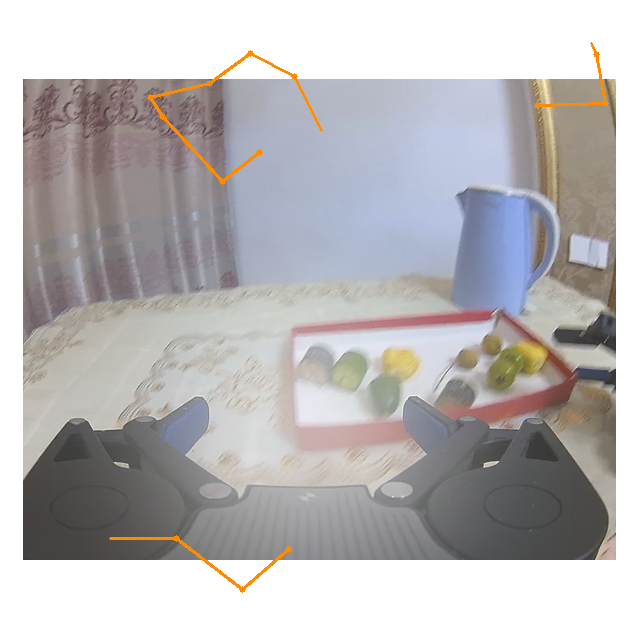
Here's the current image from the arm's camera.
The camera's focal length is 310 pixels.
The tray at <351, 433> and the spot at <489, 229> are 0.427 metres apart.
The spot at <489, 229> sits 0.459 metres from the camera.
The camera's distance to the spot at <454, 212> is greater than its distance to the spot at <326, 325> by 0.595 metres.
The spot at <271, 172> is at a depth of 1.172 metres.
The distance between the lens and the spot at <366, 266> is 1.204 metres.
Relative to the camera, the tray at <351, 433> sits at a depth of 0.235 metres.
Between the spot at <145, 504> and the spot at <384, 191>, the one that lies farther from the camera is the spot at <384, 191>.
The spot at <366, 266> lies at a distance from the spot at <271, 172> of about 0.555 metres.
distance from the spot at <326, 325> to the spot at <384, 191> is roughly 0.848 metres
